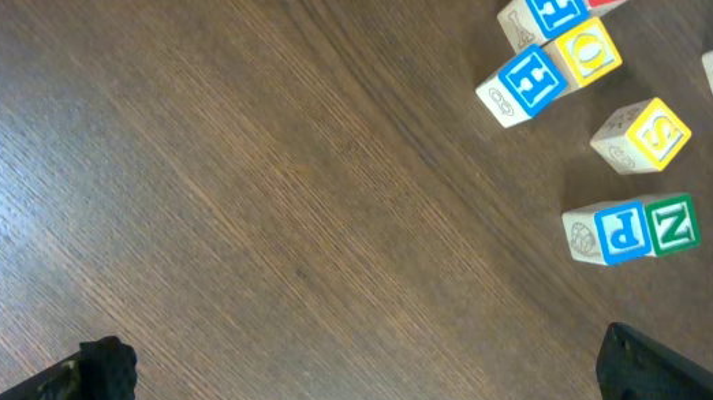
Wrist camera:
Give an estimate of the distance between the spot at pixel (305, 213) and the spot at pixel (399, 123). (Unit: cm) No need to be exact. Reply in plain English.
I get 8 cm.
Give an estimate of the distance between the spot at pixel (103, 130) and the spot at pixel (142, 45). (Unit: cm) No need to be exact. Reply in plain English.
I get 5 cm.
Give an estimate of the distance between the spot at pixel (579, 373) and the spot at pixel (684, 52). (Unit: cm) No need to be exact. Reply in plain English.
I get 22 cm.
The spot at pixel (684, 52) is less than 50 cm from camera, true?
Yep
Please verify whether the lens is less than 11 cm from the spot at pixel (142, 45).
Nope
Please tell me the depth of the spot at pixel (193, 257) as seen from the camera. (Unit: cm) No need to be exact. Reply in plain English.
It's roughly 24 cm from the lens.
